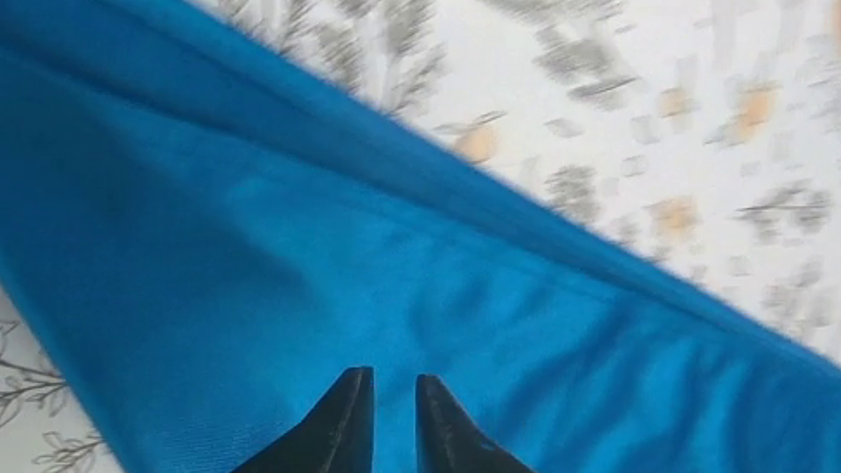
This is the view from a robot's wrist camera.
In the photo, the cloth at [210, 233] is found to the left of the gripper.
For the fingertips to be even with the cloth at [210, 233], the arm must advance 2.8 cm.
